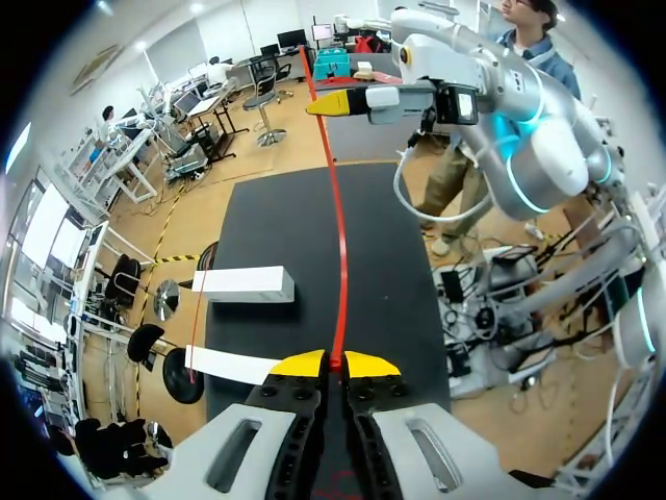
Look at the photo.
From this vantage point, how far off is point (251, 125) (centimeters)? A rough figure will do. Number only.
257
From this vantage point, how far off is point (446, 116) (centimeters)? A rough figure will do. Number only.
18
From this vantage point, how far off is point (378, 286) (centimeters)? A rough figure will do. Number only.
60
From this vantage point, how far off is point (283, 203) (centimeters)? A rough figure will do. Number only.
76
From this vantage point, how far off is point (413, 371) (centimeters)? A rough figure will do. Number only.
48
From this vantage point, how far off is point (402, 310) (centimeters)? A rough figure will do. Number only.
56
